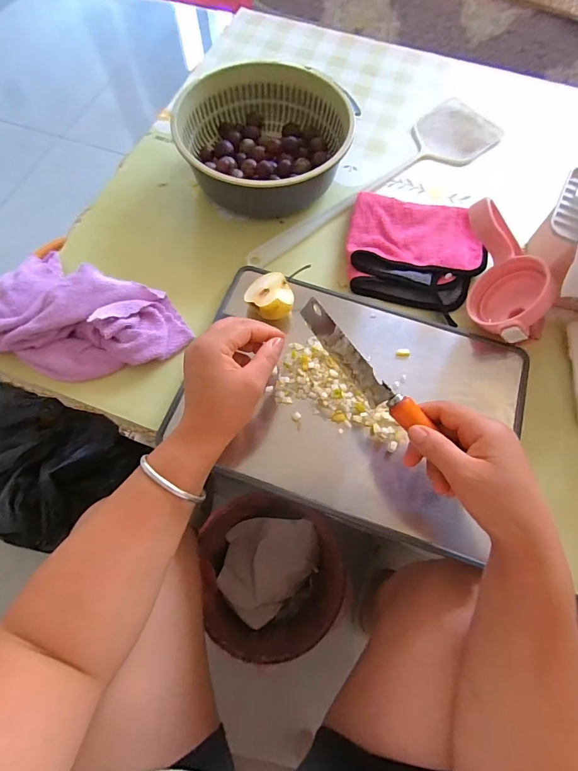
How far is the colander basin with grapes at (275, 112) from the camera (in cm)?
51.6
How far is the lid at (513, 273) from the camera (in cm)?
43.2
